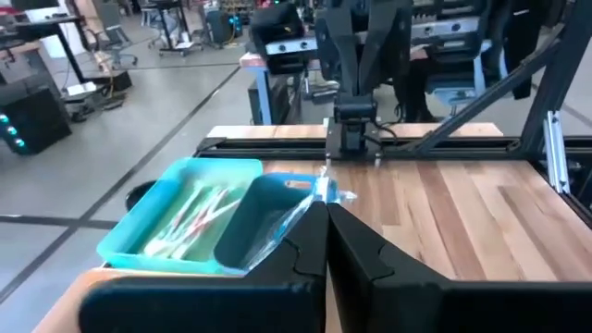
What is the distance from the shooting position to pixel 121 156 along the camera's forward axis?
264.9cm

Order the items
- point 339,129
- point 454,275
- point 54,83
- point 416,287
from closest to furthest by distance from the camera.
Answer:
point 416,287 < point 454,275 < point 339,129 < point 54,83

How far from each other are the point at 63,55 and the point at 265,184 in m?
5.390

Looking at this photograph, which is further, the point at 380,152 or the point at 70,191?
the point at 70,191

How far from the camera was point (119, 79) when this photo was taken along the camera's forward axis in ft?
13.623

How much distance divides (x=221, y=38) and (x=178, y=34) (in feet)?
2.610

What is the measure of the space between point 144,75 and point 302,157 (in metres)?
5.126

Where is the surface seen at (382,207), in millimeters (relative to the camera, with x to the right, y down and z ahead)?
(155, 71, 549)

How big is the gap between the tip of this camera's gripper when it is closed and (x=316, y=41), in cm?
18.4

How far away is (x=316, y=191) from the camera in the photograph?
47.7 cm

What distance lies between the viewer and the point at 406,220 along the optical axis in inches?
20.31

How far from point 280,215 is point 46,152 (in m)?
3.337

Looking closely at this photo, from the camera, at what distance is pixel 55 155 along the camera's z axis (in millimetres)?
2779

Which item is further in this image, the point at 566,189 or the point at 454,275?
the point at 566,189

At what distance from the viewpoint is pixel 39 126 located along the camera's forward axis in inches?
113.06

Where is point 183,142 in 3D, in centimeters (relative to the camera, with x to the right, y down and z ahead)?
(-106.0, -24.3, 277.5)

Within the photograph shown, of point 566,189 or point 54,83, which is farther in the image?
point 54,83

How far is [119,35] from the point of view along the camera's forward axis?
16.808 feet

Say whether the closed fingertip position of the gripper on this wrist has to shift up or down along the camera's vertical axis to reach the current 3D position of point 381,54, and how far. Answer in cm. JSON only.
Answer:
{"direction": "up", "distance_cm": 10.4}

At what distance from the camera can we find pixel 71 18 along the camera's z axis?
11.747 feet

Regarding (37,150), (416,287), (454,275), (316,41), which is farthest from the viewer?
(37,150)

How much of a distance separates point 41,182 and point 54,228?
77.4cm

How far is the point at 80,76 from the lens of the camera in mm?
3910

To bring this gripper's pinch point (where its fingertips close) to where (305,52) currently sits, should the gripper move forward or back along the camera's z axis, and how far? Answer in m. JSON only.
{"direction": "forward", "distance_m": 0.157}

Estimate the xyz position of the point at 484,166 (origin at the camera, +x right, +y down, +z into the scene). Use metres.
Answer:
(0.391, -0.005, 0.625)

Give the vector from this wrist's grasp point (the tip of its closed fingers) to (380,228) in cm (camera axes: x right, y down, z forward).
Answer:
(12.9, 8.2, 39.5)

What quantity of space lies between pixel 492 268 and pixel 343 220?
442mm
